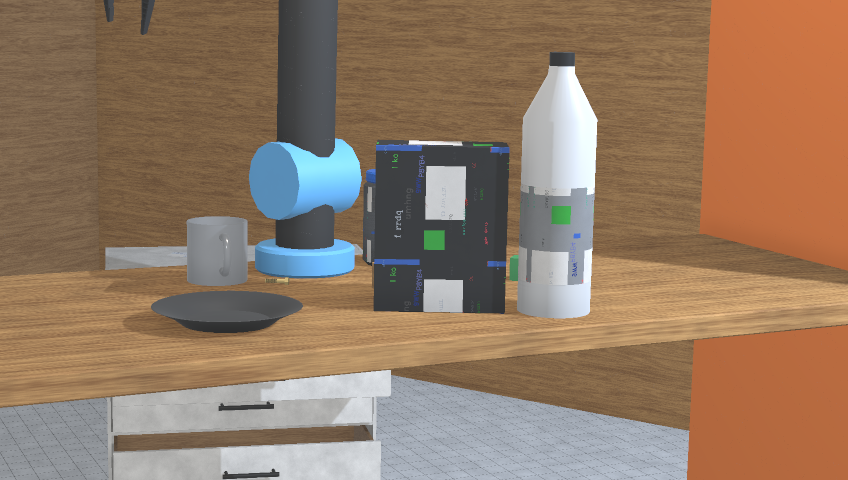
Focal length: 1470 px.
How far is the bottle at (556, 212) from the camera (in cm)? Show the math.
Actual size ≈ 31.2 cm
Endpoints: (553, 317), (562, 52)
Size in the image = √((562 − 553)² + (317 − 52)²) = 265 px
Distance from the camera = focal length × actual size ÷ size in the image = 1470 × 31.2 ÷ 265 = 173.1 cm
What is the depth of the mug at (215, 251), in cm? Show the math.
Actual size ≈ 7.6 cm
Endpoints: (187, 251), (246, 251)
Size in the image = 246 − 187 = 59 px
Distance from the camera = focal length × actual size ÷ size in the image = 1470 × 7.6 ÷ 59 = 189.4 cm
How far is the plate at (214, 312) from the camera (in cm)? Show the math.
Actual size ≈ 15.6 cm
Endpoints: (156, 312), (295, 312)
Size in the image = 295 − 156 = 139 px
Distance from the camera = focal length × actual size ÷ size in the image = 1470 × 15.6 ÷ 139 = 165.0 cm
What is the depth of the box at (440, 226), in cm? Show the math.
Actual size ≈ 20.5 cm
Endpoints: (439, 312), (442, 141)
Size in the image = √((442 − 439)² + (312 − 141)²) = 171 px
Distance from the camera = focal length × actual size ÷ size in the image = 1470 × 20.5 ÷ 171 = 176.2 cm
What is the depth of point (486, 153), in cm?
172.4
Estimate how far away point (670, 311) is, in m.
1.789
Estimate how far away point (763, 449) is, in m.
2.284
